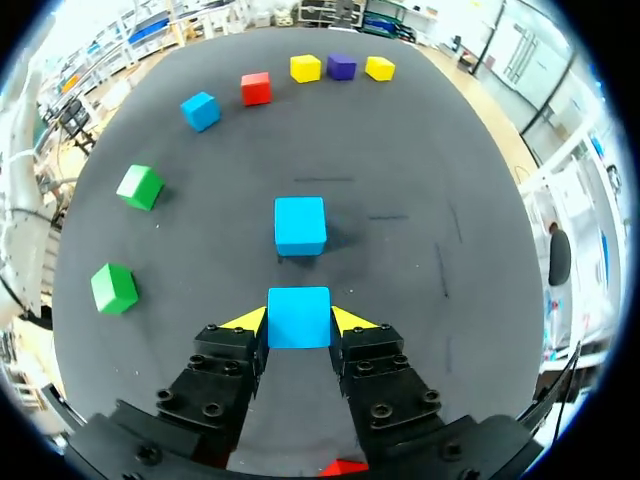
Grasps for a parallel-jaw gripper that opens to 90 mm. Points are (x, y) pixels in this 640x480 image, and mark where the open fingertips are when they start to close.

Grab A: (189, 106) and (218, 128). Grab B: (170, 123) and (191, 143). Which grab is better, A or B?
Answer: A

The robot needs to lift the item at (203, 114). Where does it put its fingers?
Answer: [[179, 116], [230, 118]]

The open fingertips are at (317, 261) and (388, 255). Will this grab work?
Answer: No

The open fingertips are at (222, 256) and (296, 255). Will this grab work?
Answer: No

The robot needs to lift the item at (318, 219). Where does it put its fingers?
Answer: [[263, 233], [337, 232]]

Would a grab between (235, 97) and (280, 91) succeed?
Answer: Yes

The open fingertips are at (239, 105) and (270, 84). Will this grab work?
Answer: Yes

